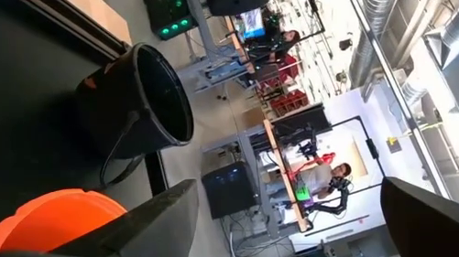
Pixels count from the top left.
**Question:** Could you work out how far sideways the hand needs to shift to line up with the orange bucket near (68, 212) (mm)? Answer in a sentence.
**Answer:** To line the gripper up with the orange bucket near (68, 212), it needs to move 173 millimeters left.

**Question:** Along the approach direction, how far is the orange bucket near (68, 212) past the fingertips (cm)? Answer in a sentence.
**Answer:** Measured along the approach axis, the fingertips are short of the orange bucket near (68, 212) by 11.9 centimeters.

